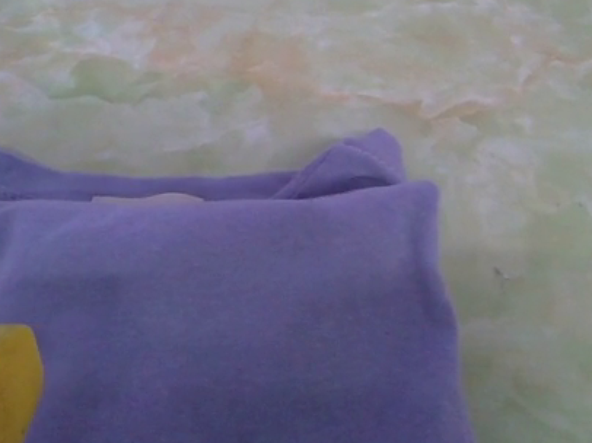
Current distance from fingertips to the dusty purple t-shirt at (172, 332)? In millimeters, please. Answer in a sentence.
The dusty purple t-shirt at (172, 332) sits 52 mm from the gripper's fingertips.
